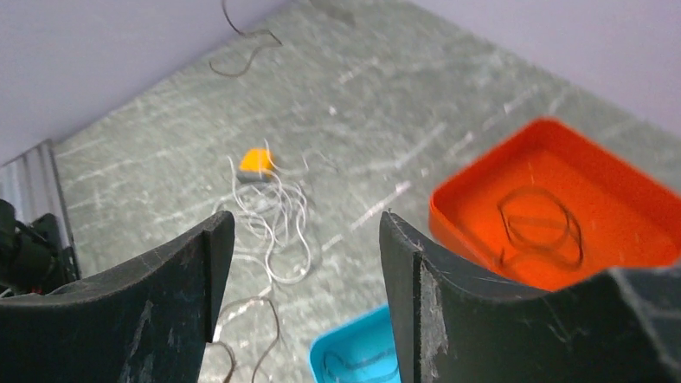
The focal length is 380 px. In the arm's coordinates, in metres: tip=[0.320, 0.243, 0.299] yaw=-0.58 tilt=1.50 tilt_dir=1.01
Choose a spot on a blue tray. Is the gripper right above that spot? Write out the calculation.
Blue tray: pixel (353, 352)
Where the gripper would land: (374, 355)
Offset right in the image ~ -0.022 m
Offset up in the image ~ 0.004 m
Image right, in the arm's axes = (cos(yaw), sin(yaw)) = (cos(-0.58), sin(-0.58)) = (0.836, -0.548)
Image up, in the arm's axes = (-sin(yaw), cos(yaw)) = (0.548, 0.836)
Move = offset right * image right + offset up * image up = -0.022 * (0.836, -0.548) + 0.004 * (0.548, 0.836) = (-0.016, 0.015) m
Target = tip + move = (0.320, 0.243) + (-0.016, 0.015) = (0.304, 0.258) m
Length of the move = sqrt((-0.016)**2 + 0.015**2) = 0.022 m
Lined up (within 0.02 m)? 0.022 >= 0.02, so no
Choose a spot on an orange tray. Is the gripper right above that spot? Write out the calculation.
Orange tray: pixel (549, 211)
Where the gripper would land: (374, 355)
Offset right in the image ~ 0.210 m
Offset up in the image ~ 0.140 m
Image right, in the arm's axes = (cos(yaw), sin(yaw)) = (cos(-0.58), sin(-0.58)) = (0.836, -0.548)
Image up, in the arm's axes = (-sin(yaw), cos(yaw)) = (0.548, 0.836)
Move = offset right * image right + offset up * image up = 0.210 * (0.836, -0.548) + 0.140 * (0.548, 0.836) = (0.252, 0.002) m
Target = tip + move = (0.320, 0.243) + (0.252, 0.002) = (0.572, 0.245) m
Length of the move = sqrt(0.252**2 + 0.002**2) = 0.252 m
Lined up (within 0.02 m)? 0.252 >= 0.02, so no
